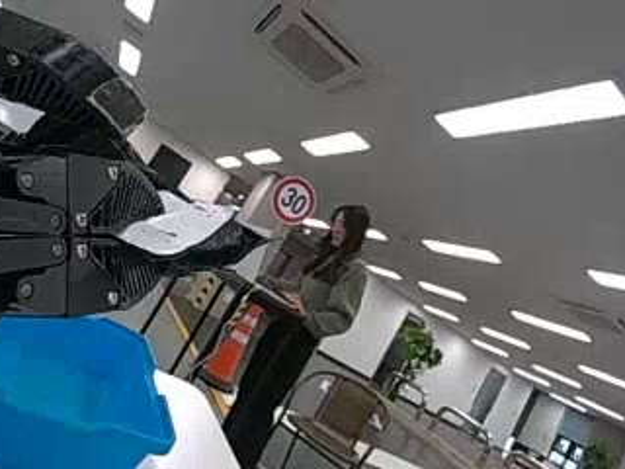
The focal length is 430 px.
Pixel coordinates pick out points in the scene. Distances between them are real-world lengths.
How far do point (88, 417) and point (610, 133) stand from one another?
2844 millimetres

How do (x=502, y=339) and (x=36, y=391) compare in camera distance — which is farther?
(x=502, y=339)

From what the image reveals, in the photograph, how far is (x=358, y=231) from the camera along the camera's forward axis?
2.163 meters

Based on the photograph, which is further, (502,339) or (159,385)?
(502,339)

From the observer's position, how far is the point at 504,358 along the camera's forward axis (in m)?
5.931

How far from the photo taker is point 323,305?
2.041 meters

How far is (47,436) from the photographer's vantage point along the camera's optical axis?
1.138ft

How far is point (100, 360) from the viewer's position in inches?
23.61

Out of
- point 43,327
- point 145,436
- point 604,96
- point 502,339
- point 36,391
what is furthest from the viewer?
point 502,339

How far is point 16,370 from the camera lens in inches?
19.85

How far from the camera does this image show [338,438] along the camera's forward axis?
2.446 meters

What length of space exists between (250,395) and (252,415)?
0.083 m

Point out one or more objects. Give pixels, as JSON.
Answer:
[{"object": "package", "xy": [184, 231]}]

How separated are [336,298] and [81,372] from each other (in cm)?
150.8

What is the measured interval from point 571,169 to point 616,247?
969 mm

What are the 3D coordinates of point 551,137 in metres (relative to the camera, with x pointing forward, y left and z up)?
(2.687, -1.492, 0.605)

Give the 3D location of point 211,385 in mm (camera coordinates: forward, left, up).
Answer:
(3221, 773, -1162)

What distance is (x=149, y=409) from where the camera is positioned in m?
0.467
